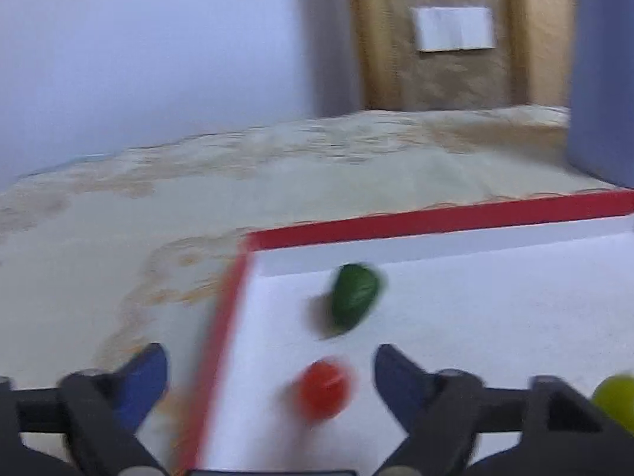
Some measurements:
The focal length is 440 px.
Prompt: If the round green fruit at (x=626, y=403) started tipping sideways toward the cherry tomato at (x=324, y=392), which side of the round green fruit at (x=626, y=403), right or left as the camera sees it, would need a brace?
Response: Left.

Prompt: If a card slides sideways across the lens and the round green fruit at (x=626, y=403) is still visible after the cherry tomato at (x=324, y=392) is hidden, which side did the card come from, left or right?
Response: Left.

